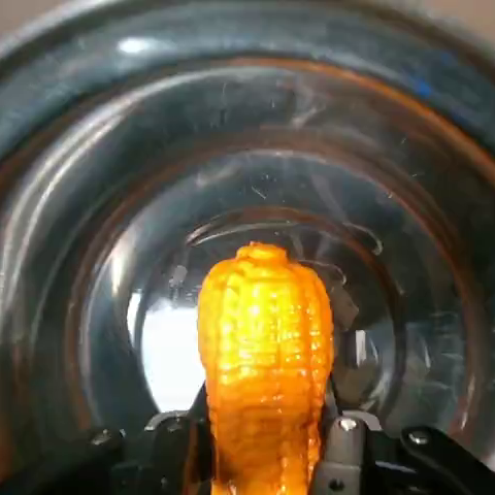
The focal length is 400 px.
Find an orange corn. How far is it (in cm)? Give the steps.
Position in the image: (266, 351)
Endpoints: (205, 369), (329, 369)
Span in pixels = 329 - 205 = 124 px
Actual span ≈ 3.7 cm
Distance from the camera = focal length * actual span / span in pixels = 400 * 3.7 / 124 = 11.9 cm
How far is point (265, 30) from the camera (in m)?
0.125
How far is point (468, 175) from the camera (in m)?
0.157
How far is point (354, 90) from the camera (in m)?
0.146
